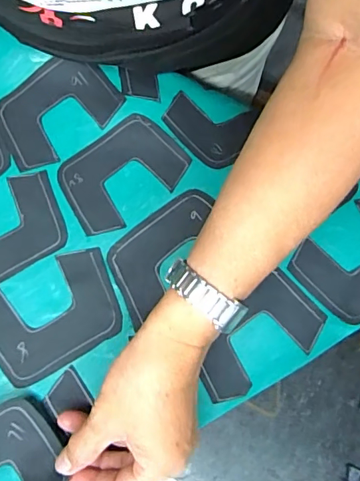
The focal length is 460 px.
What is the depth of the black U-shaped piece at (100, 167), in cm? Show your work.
Edge pixels: (73, 210), (173, 139)
True size ≈ 10.5 cm
Apparent size = sqrt((173 - 73)^2 + (210 - 139)^2) = 123 px
Distance from the camera = focal length * true size / apparent size = 460 * 10.5 / 123 = 39.3 cm
